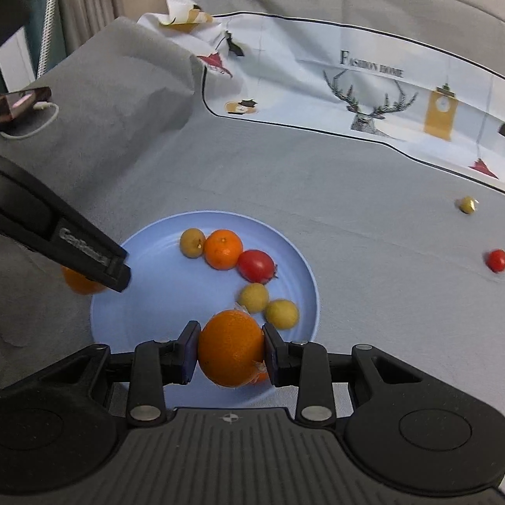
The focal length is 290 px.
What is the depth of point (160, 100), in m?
0.355
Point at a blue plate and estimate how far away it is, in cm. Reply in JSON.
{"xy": [172, 290], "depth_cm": 26.5}
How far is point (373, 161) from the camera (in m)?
0.386
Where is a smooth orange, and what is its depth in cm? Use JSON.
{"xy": [230, 344], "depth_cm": 11.7}
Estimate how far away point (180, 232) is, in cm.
29.8
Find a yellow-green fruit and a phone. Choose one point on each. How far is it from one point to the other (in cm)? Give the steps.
Yellow-green fruit: pixel (254, 295), depth ≈ 24.2 cm
Phone: pixel (11, 111), depth ≈ 20.7 cm
Difference across the image ≈ 31.2 cm
Depth difference = 24.2 - 20.7 = 3.5 cm
Total distance = sqrt(difference across the image^2 + depth difference^2) = sqrt(31.2^2 + 3.5^2) = 31.4 cm
